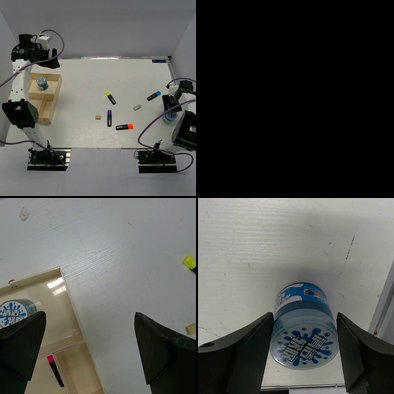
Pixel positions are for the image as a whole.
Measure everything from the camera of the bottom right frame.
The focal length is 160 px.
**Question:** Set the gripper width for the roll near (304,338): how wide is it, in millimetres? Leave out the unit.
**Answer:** 56

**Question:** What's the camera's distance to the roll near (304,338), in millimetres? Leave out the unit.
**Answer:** 138

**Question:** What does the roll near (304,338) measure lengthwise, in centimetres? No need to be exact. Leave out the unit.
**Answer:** 9

